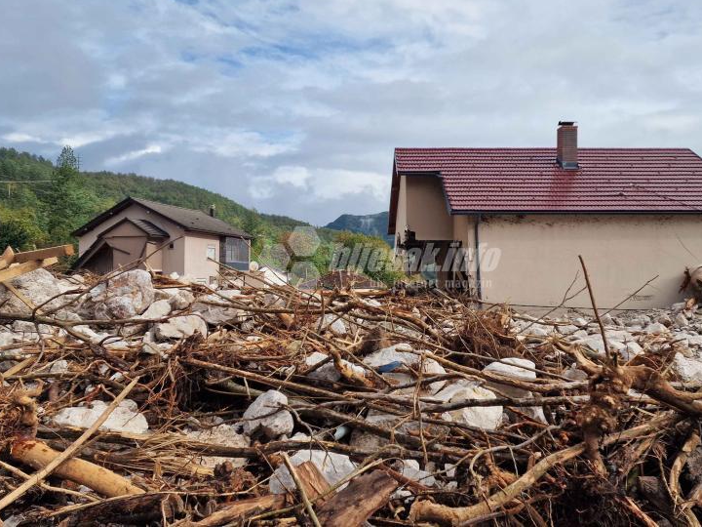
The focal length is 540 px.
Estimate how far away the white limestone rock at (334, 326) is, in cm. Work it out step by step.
Endpoints: (317, 320), (349, 329)
Actual size ≈ 27.1 cm
Size in pixels = sqrt((349 - 317)^2 + (329 - 320)^2) = 33 px
Depth = focal length * actual size / size in pixels = 540 * 27.1 / 33 = 443.5 cm
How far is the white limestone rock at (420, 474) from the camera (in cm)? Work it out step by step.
Endpoints: (402, 464), (436, 482)
Actual size ≈ 18.2 cm
Size in pixels = sqrt((436 - 402)^2 + (482 - 464)^2) = 38 px
Depth = focal length * actual size / size in pixels = 540 * 18.2 / 38 = 258.6 cm
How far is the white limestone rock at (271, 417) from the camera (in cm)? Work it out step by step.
Endpoints: (242, 418), (293, 418)
Actual size ≈ 28.5 cm
Size in pixels = 293 - 242 = 51 px
Depth = focal length * actual size / size in pixels = 540 * 28.5 / 51 = 301.8 cm
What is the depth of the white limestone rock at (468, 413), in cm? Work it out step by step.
Endpoints: (433, 395), (503, 412)
Actual size ≈ 39.4 cm
Size in pixels = sqrt((503 - 433)^2 + (412 - 395)^2) = 72 px
Depth = focal length * actual size / size in pixels = 540 * 39.4 / 72 = 295.5 cm
